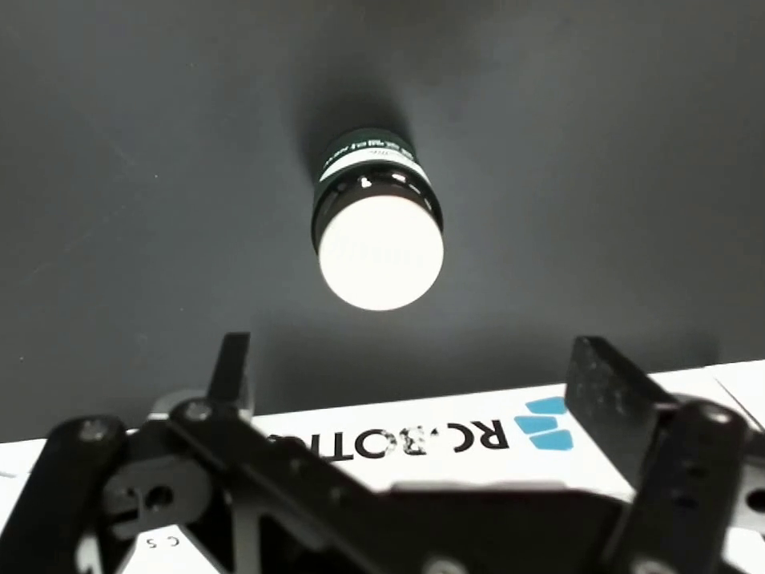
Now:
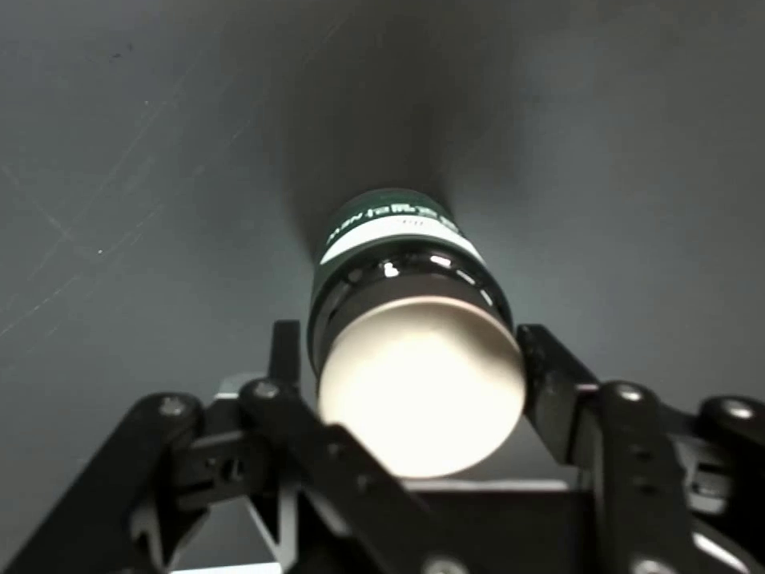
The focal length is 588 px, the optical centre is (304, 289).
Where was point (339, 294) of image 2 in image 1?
[330, 200]
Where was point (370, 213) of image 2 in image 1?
[353, 146]
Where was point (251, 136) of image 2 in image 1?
[267, 89]
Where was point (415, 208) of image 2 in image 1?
[384, 143]
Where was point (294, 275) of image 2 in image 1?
[298, 193]
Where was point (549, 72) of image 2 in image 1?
[481, 43]
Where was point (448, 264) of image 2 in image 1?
[404, 180]
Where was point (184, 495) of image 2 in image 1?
on the gripper
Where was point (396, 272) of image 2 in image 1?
[369, 184]
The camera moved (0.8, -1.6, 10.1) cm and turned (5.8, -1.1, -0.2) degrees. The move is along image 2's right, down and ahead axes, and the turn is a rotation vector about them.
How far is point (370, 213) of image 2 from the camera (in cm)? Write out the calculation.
In image 1: (353, 146)
Lens distortion: small
Corrected for the turn = (353, 146) rotated by (-5.8, 1.1, 0.2) degrees = (364, 208)
Parallax in x = 364 − 370 = -6 px, too small to triangulate
Depth by eye ≈ 20.9 cm
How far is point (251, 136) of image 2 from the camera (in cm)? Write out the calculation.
In image 1: (267, 89)
Lens distortion: small
Corrected for the turn = (267, 89) rotated by (-5.8, 1.1, 0.2) degrees = (280, 153)
Parallax in x = 280 − 251 = 29 px
Pixels from centre = 280 − 304 = -24 px
Depth = (focal length × move right − pixels from centre × move ahead) ÷ parallax = (588 × 0.8 − (-24) × 10.1) ÷ 29 = (470.4 − (-242.4)) ÷ 29 = 712.8 ÷ 29 = 24.6 cm
